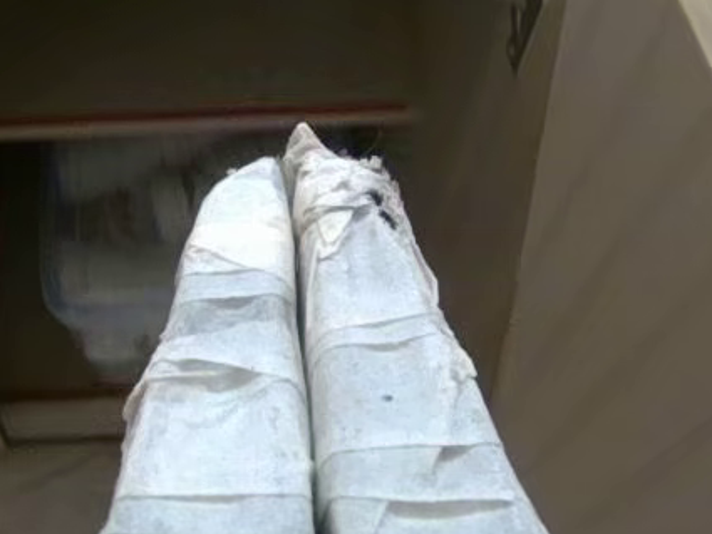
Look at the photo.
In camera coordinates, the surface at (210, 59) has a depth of 89 cm.
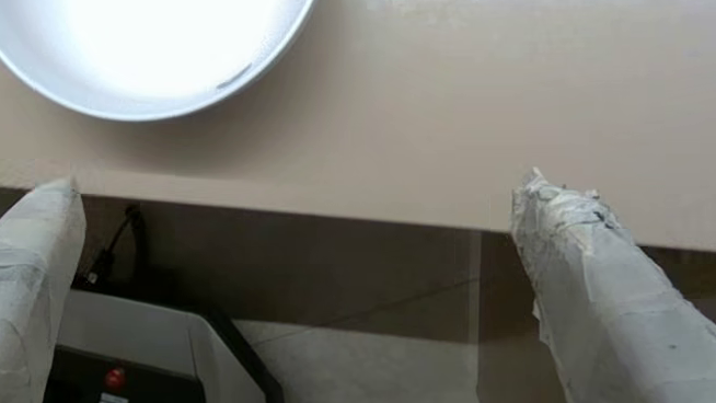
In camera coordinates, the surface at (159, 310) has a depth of 98 cm.
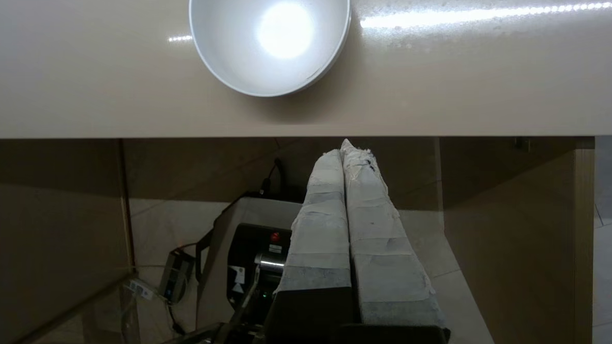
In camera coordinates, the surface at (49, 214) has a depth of 117 cm.
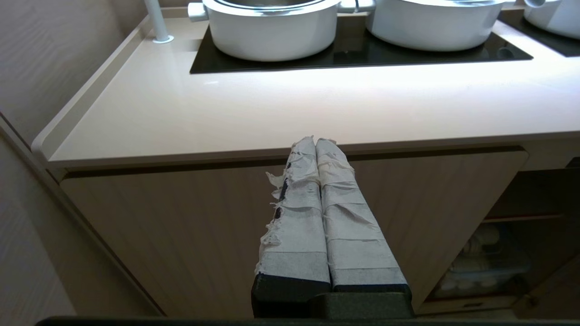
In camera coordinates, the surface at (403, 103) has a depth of 58 cm.
